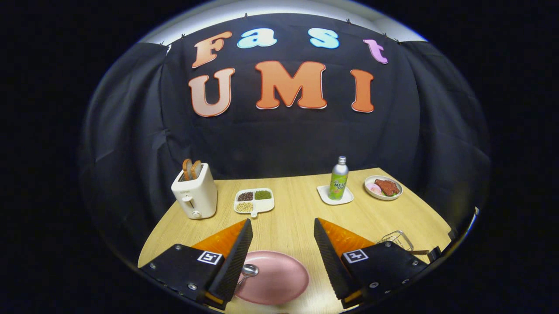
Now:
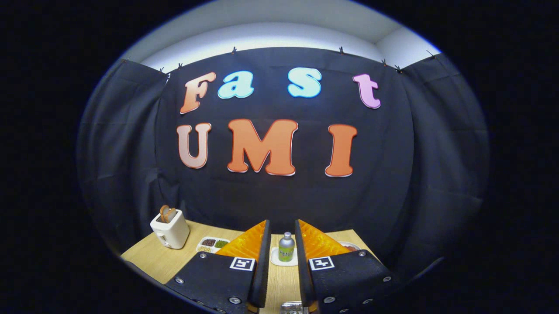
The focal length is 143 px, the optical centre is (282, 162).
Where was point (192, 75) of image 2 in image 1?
[201, 38]
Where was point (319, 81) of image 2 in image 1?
[336, 38]
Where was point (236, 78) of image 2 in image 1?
[255, 33]
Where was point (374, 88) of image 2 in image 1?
[380, 50]
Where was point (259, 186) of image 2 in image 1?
[291, 121]
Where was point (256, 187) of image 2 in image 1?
[288, 123]
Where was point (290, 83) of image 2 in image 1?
[311, 37]
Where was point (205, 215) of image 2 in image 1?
[228, 169]
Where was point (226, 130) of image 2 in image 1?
[253, 72]
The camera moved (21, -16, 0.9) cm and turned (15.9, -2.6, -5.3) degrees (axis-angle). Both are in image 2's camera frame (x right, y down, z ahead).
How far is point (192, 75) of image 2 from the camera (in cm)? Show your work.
In image 1: (201, 38)
Lens distortion: too large to triangulate
Depth ≈ 65.0 cm
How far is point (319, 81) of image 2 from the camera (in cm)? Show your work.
In image 1: (336, 38)
Lens distortion: too large to triangulate
Depth ≈ 61.9 cm
